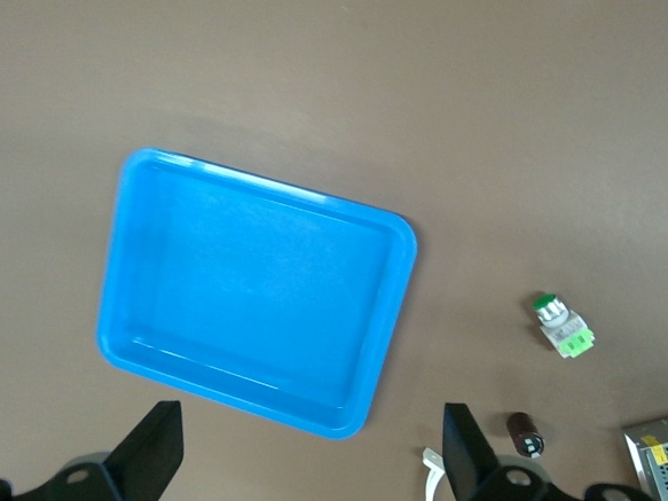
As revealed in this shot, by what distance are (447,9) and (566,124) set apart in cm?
16.5

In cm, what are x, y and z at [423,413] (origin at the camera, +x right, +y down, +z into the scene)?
(10.3, 18.8, 50.7)

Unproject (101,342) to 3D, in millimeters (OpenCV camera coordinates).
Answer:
(-275, 108, 524)

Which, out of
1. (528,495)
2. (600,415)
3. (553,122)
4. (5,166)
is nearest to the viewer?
(528,495)

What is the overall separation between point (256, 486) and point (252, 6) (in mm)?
562

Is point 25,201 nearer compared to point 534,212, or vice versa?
point 534,212

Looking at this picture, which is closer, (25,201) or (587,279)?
(587,279)

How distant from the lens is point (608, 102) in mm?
433

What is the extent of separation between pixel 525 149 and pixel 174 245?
401 millimetres

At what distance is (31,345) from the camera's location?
1.884 feet

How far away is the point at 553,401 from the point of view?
0.482 m

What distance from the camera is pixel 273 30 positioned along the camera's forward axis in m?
0.473

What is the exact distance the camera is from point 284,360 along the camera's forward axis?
52.2 cm

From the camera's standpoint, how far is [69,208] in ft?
1.768

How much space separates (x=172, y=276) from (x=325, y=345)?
20.0cm

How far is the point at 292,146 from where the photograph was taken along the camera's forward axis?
48.7cm

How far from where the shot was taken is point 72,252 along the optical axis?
54.7cm

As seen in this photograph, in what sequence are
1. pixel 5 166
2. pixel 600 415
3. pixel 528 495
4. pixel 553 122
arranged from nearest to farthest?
pixel 528 495, pixel 553 122, pixel 600 415, pixel 5 166

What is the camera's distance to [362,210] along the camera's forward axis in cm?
45.7

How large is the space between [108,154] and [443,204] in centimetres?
38.8

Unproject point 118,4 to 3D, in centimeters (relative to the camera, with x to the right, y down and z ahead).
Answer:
(-23.8, -27.2, 49.5)

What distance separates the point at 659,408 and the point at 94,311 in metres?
0.662

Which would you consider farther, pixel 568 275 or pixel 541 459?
pixel 541 459
